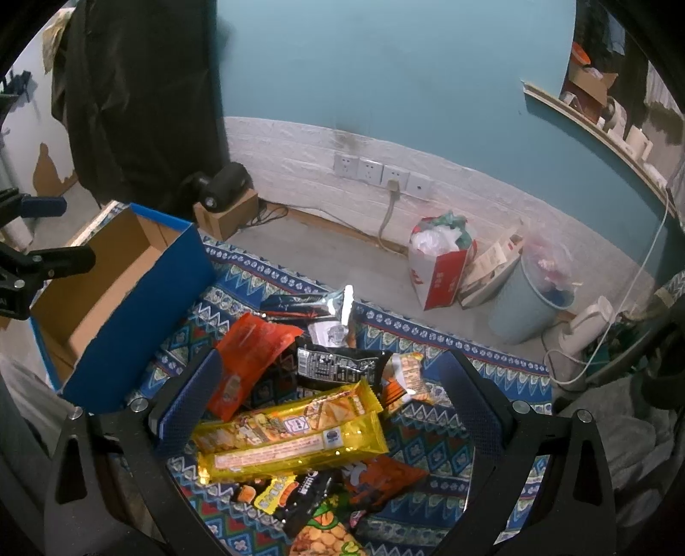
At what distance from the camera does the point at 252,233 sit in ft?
3.391

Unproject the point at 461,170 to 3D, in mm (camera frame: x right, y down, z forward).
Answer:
(387, -319, 672)

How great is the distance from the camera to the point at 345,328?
32.2 cm

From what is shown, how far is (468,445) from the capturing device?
0.272 metres

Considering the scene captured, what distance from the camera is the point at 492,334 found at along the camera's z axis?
0.785 metres

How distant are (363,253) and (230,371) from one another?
30.29 inches

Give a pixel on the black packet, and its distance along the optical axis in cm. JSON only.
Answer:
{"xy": [343, 364], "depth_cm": 26.2}

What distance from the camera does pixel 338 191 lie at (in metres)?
0.932

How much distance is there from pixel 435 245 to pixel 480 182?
0.256 meters

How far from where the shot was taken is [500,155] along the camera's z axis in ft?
1.904

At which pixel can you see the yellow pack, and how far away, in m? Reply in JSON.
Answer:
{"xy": [291, 432], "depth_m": 0.234}

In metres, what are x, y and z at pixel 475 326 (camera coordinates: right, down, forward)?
(0.499, 0.171, 0.807)

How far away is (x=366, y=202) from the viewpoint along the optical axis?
36.01 inches

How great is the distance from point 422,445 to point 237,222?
999 millimetres

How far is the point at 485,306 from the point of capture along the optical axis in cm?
85.4

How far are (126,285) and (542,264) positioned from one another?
99.0 cm

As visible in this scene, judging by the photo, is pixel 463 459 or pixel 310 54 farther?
pixel 310 54

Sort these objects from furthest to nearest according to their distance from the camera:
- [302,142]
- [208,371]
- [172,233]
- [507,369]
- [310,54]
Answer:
1. [302,142]
2. [310,54]
3. [172,233]
4. [507,369]
5. [208,371]

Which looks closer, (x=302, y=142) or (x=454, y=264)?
(x=454, y=264)
